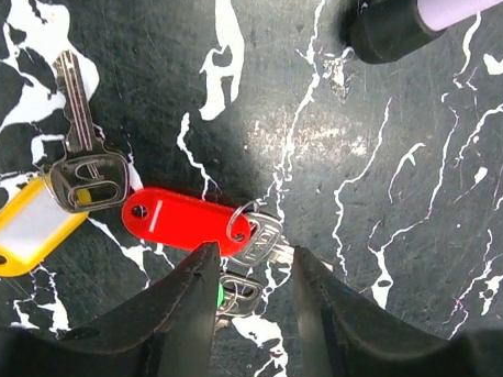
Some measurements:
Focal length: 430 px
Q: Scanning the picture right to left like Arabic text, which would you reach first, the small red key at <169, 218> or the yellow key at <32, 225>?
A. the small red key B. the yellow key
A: A. the small red key
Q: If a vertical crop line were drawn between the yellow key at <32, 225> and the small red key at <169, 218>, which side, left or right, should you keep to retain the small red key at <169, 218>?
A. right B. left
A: A. right
